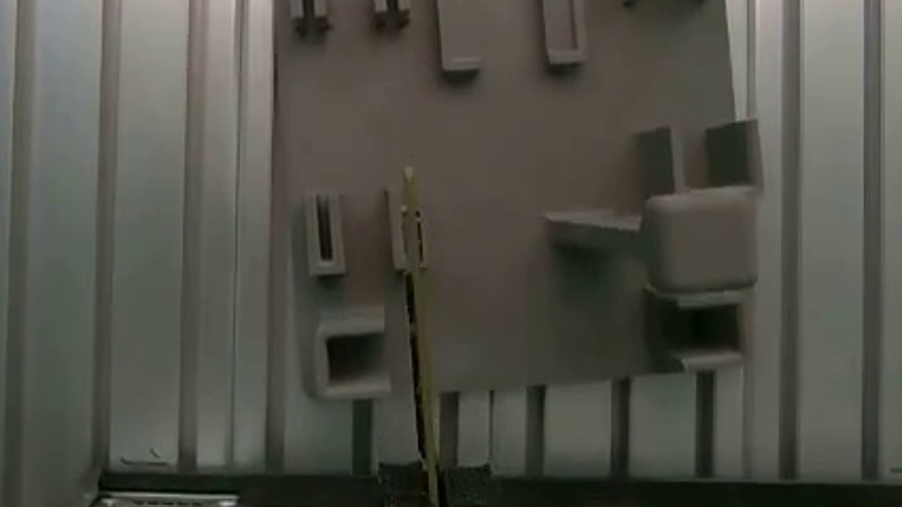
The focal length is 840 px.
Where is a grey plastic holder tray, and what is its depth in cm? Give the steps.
Location: (495, 51)
Edge pixels: (277, 154), (706, 145)
Size in pixels = sqrt((706 - 277)^2 + (154 - 145)^2) = 429 px
Physical size ≈ 19.5 cm
Depth = focal length * physical size / size in pixels = 840 * 19.5 / 429 = 38.2 cm
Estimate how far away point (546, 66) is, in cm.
38.3
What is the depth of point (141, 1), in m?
0.387
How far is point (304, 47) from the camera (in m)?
0.382
